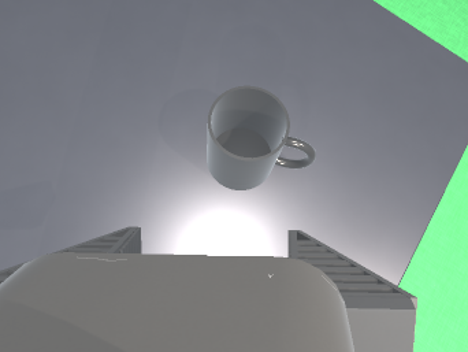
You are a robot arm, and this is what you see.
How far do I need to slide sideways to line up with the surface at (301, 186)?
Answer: right 42 millimeters
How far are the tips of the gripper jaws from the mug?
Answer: 321 millimeters
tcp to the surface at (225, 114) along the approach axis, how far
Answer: 275 millimeters
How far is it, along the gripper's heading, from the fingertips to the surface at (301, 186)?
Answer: 299 millimeters
